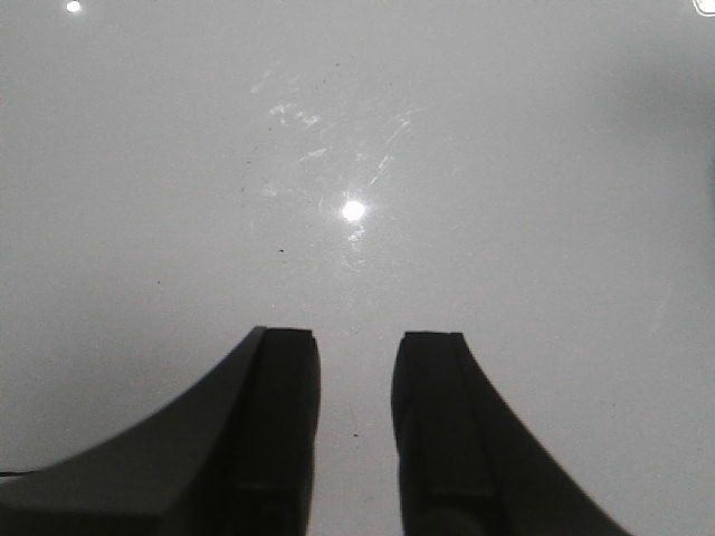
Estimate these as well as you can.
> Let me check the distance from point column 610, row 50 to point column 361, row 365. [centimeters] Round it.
Approximately 27 centimeters.
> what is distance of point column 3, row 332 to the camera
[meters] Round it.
0.32 meters from the camera.
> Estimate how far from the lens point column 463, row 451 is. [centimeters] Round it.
The camera is 8 centimeters from point column 463, row 451.
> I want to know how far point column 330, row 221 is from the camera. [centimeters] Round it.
Around 33 centimeters.
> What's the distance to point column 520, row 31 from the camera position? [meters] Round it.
Roughly 0.39 meters from the viewpoint.
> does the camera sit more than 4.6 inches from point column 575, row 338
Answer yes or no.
yes
